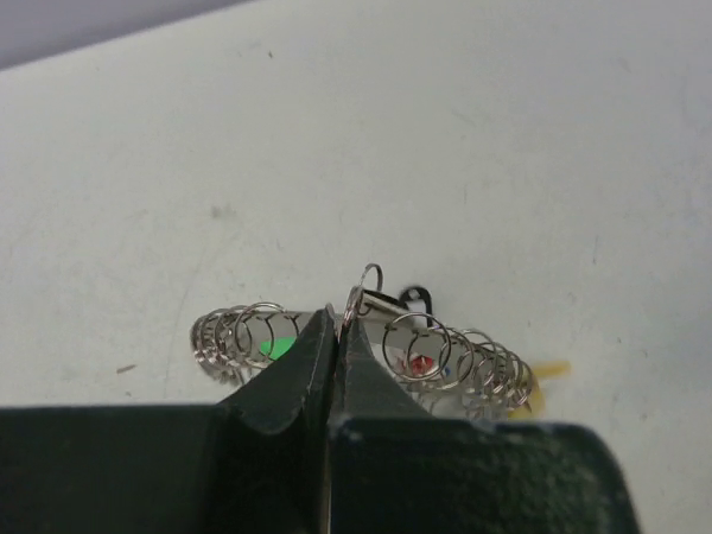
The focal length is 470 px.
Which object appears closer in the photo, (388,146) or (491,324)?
(491,324)

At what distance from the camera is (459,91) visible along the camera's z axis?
409mm

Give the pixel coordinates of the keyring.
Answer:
(406, 338)

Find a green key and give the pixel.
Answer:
(279, 348)

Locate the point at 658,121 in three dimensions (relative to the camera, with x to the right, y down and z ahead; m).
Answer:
(0.251, -0.121, 0.386)

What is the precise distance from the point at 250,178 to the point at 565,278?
24.4 centimetres

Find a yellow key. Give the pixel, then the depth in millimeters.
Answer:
(554, 370), 287 millimeters

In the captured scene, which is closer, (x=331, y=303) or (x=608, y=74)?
(x=331, y=303)

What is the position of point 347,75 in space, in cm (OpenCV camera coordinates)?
(-0.8, -17.4, 42.3)

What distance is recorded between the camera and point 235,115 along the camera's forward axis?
1.319 feet

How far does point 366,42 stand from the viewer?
444 millimetres

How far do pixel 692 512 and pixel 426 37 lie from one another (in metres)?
0.419

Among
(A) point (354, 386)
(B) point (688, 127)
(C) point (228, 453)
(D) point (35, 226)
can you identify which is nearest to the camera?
(C) point (228, 453)

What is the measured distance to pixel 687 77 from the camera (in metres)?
0.411

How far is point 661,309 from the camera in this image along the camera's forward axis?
1.000 ft

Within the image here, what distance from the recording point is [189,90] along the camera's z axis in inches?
16.48

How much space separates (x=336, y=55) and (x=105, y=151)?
8.76 inches

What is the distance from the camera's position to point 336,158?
0.375 metres

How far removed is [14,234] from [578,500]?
1.381ft

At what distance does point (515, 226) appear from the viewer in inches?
13.37
